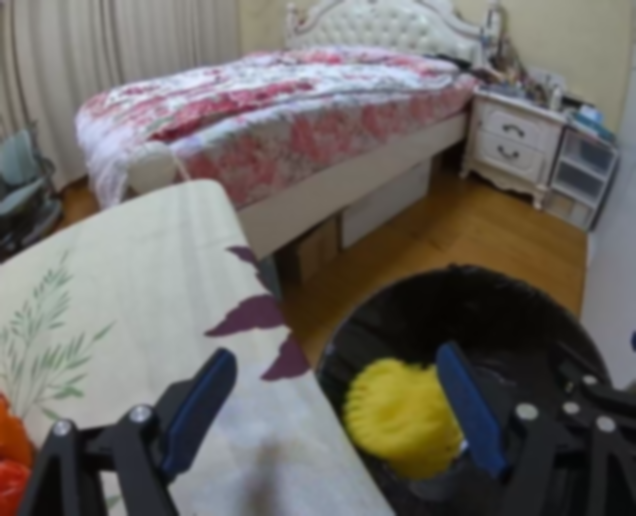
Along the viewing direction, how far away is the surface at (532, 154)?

~126.4cm

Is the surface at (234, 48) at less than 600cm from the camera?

yes

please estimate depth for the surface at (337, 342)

~23.8cm

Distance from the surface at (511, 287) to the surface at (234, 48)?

~332.2cm

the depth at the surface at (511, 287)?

~27.0cm

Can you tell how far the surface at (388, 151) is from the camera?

~102.8cm

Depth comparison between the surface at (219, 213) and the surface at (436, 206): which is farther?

the surface at (436, 206)

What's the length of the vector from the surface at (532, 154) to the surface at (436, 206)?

~63.0cm

